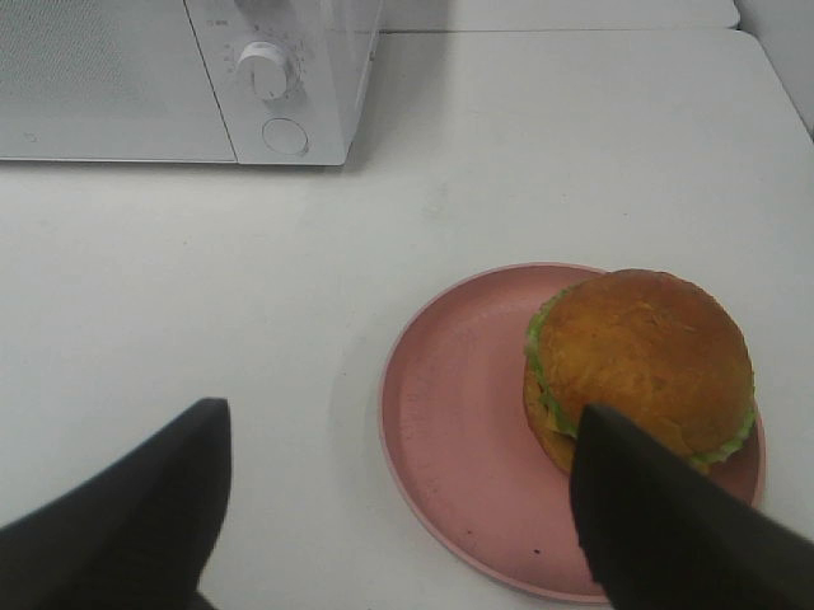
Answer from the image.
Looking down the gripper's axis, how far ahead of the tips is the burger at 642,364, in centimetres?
Around 14.1 centimetres forward.
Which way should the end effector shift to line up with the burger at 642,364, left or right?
Confirmed: right.
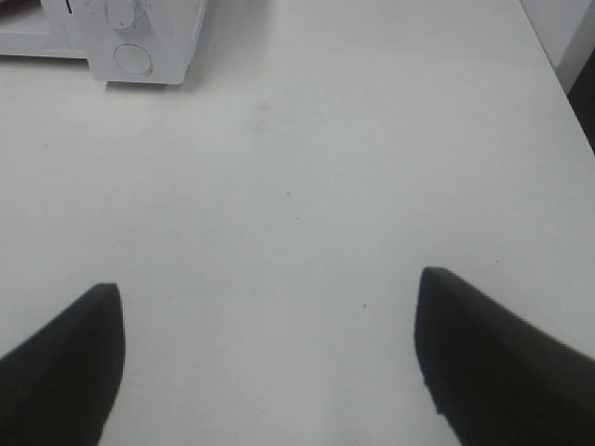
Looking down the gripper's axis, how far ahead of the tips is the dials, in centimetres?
Around 35.9 centimetres forward.
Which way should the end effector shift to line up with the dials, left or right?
Confirmed: left.
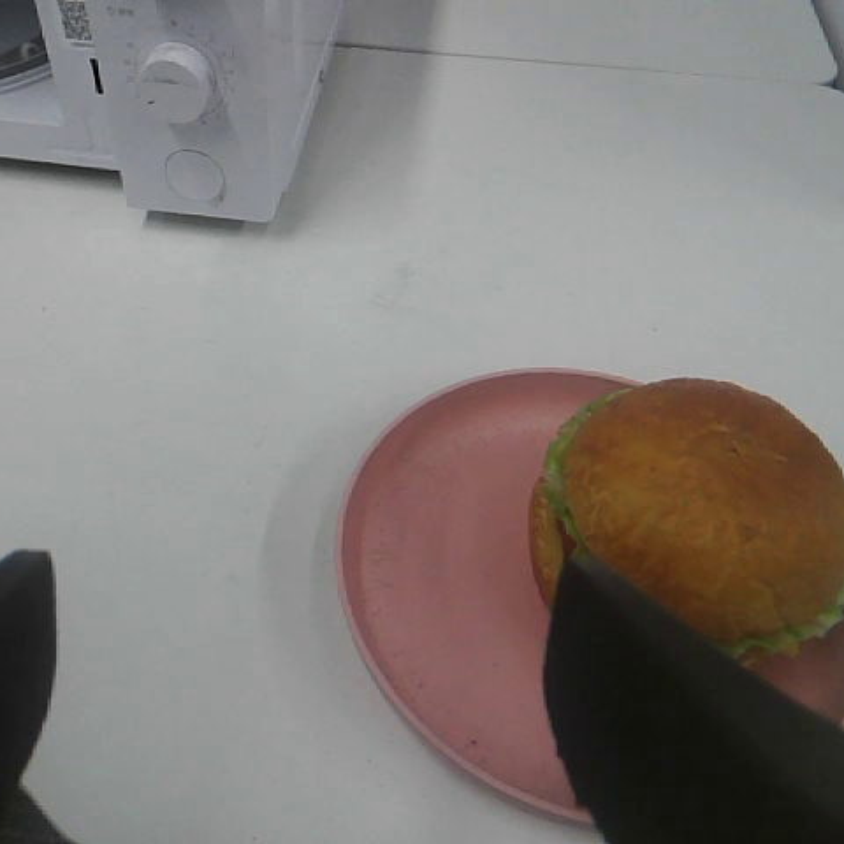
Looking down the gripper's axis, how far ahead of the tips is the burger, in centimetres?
Around 14.5 centimetres forward.
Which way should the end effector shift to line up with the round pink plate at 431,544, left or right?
Confirmed: right.
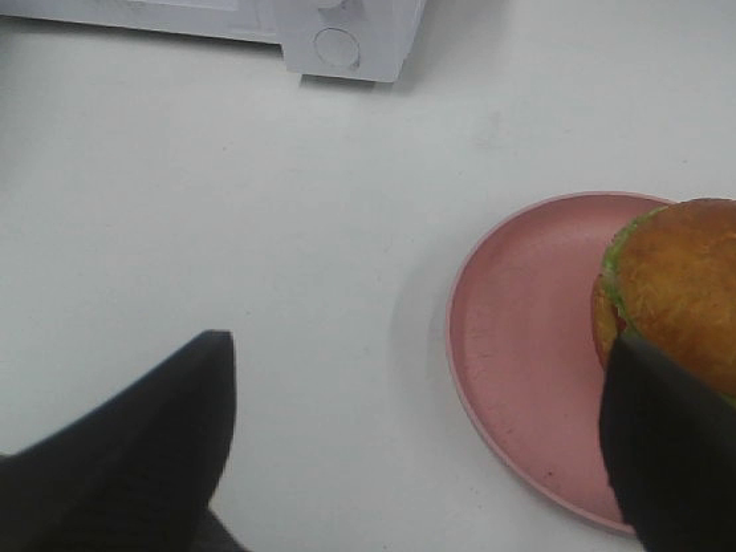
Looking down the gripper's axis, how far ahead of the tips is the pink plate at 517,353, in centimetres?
Around 21.9 centimetres forward.
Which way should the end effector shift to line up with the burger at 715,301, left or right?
Confirmed: right.
